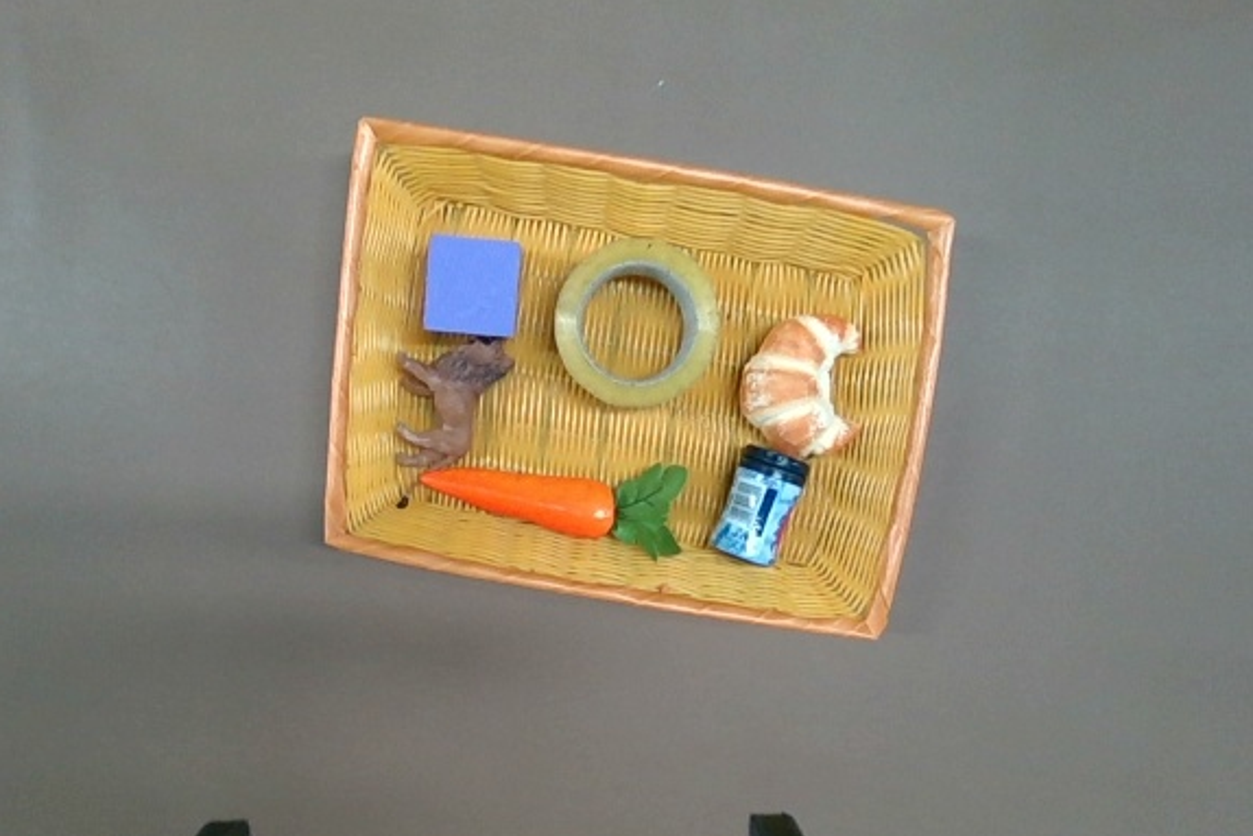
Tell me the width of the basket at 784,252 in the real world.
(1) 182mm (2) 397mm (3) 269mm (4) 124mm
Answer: 2
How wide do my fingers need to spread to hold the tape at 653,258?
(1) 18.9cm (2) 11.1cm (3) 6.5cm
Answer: 2
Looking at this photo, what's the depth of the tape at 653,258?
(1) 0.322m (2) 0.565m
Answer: 2
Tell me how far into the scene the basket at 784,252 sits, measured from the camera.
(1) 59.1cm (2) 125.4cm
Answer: 1
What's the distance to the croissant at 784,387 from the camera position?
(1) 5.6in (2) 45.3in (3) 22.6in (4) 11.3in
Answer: 3
